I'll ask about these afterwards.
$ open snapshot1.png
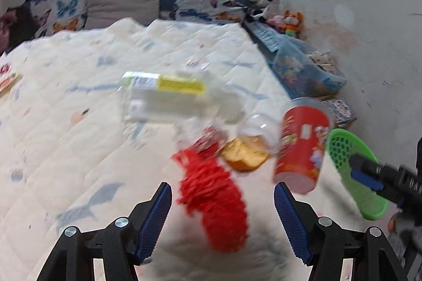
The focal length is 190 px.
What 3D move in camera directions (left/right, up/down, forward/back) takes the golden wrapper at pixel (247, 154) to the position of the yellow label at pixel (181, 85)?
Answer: left 0.084 metres, then up 0.089 metres, then back 0.019 metres
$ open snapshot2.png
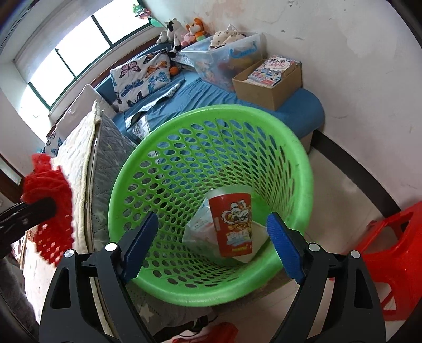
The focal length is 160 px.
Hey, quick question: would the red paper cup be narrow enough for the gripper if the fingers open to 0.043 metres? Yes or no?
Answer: no
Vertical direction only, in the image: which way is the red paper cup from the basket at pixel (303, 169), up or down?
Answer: down
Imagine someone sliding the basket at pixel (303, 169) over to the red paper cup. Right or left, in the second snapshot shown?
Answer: left
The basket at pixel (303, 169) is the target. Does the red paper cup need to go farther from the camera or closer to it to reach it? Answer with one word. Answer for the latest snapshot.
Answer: closer
